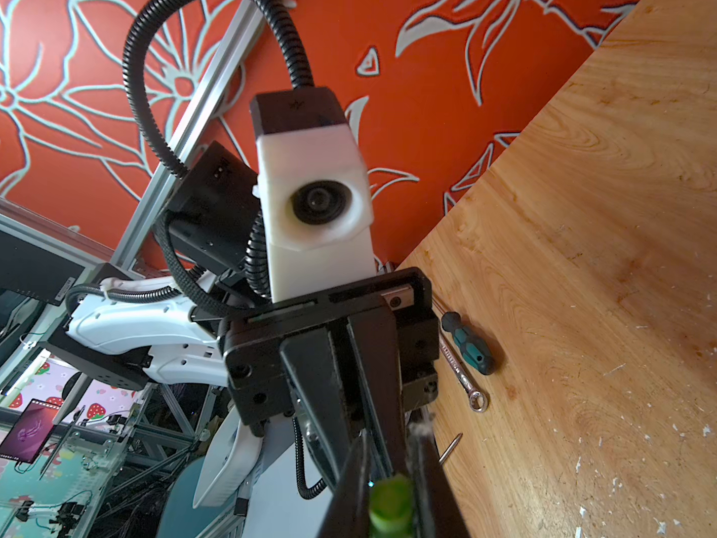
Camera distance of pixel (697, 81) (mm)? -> 336
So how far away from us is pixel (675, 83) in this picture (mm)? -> 358
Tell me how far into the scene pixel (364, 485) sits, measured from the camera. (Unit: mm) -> 76
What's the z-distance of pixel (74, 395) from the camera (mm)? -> 776
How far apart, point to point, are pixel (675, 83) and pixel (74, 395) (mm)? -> 1135
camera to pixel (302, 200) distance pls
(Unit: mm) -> 116
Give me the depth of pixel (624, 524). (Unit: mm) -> 241
